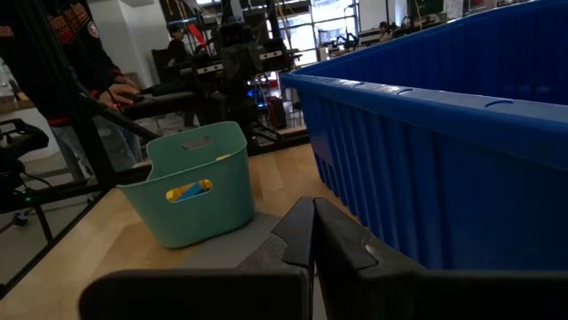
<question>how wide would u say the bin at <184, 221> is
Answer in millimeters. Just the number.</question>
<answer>161</answer>
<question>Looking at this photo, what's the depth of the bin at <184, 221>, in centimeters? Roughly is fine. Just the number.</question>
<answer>40</answer>
